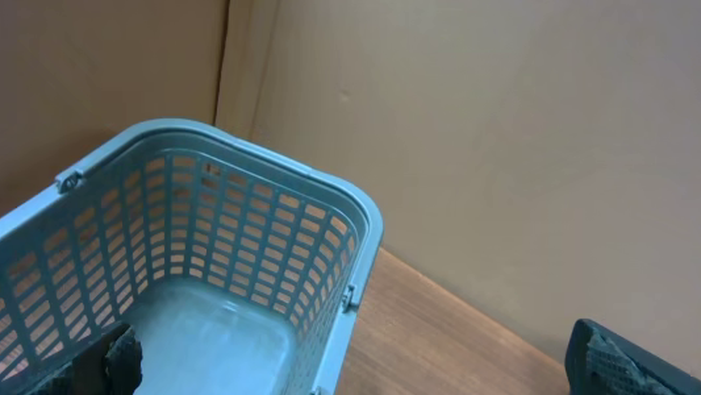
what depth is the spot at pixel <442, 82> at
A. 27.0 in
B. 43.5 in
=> A
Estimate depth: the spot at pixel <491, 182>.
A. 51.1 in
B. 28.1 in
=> B
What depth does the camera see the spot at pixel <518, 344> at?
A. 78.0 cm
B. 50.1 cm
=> A
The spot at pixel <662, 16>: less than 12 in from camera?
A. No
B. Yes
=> A
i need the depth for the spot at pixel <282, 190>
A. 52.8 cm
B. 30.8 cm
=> A
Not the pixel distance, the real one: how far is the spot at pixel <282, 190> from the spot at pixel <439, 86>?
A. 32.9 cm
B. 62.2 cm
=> A
